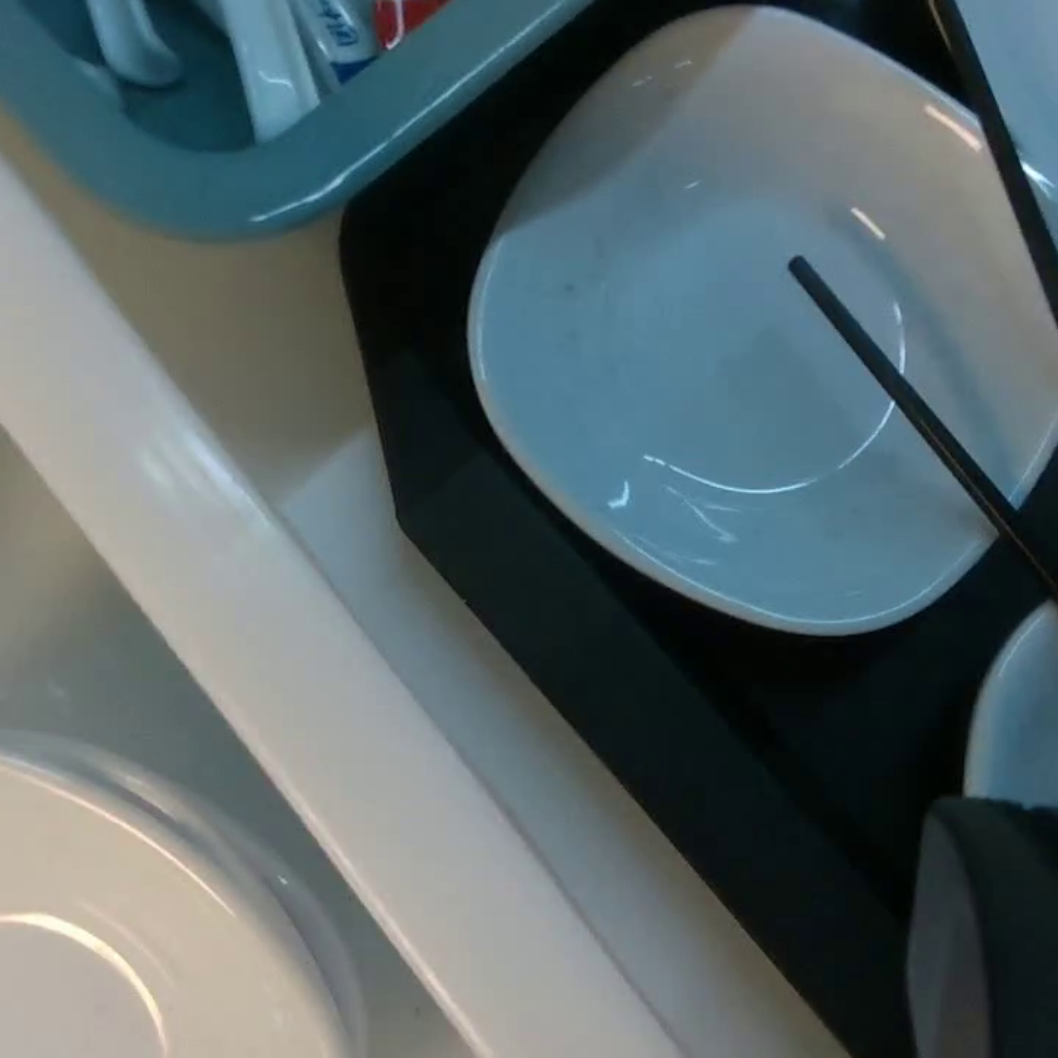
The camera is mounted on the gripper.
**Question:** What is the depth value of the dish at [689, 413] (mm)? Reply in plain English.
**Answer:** The z-distance from the camera to the dish at [689, 413] is 300 millimeters.

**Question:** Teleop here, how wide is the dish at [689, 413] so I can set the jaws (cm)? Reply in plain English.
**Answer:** The physical width of the dish at [689, 413] comes out to 12.8 centimeters.

